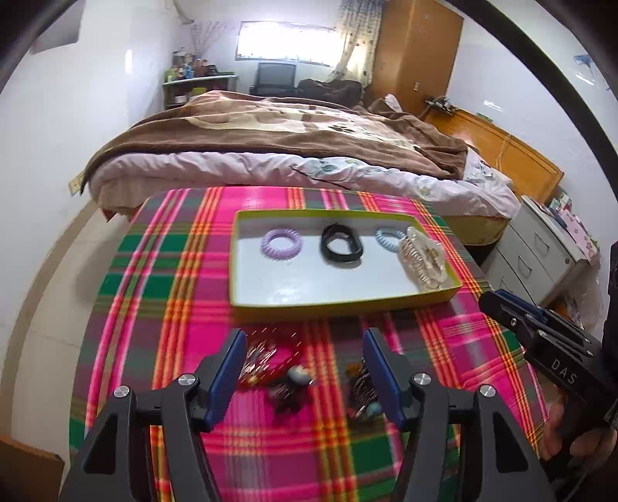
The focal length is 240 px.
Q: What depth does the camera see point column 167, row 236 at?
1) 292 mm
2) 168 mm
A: 1)
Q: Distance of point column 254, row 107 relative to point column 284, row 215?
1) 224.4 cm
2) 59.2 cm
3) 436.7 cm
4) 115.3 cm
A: 4)
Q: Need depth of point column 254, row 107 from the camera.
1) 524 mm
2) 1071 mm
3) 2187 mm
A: 2)
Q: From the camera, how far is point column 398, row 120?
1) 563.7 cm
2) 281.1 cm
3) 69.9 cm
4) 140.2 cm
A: 4)
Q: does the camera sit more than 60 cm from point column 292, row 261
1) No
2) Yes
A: 1)
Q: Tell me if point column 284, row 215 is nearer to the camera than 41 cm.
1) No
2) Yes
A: 2)
